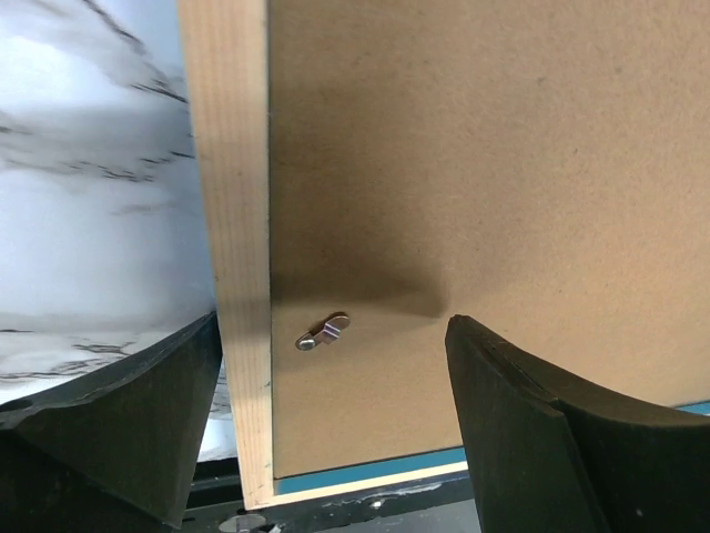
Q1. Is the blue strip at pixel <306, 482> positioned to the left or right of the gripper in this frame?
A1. left

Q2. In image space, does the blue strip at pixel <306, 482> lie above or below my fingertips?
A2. below

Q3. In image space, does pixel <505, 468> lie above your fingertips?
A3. no

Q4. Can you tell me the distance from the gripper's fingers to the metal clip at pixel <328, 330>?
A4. 0.6cm

